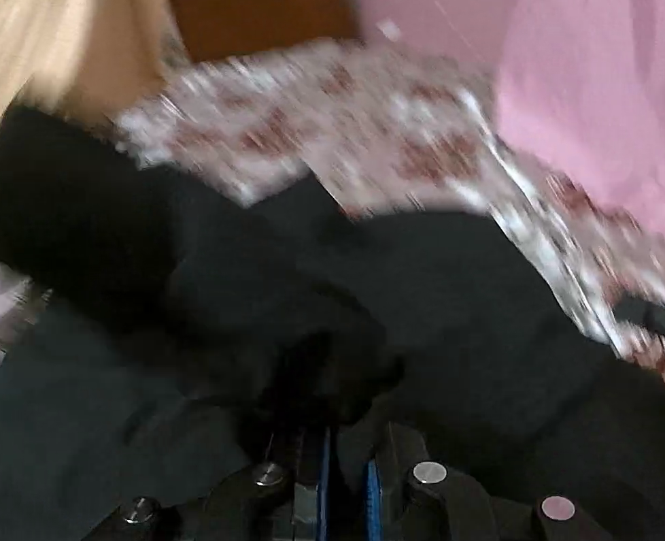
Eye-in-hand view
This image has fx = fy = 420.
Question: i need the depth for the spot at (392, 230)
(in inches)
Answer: 17.5

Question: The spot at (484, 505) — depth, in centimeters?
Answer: 6.3

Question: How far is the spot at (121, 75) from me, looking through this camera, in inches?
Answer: 43.2

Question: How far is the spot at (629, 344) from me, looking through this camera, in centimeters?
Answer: 30.8

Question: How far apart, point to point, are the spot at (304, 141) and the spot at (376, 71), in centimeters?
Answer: 48.0

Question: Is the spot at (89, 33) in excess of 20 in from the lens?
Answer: Yes

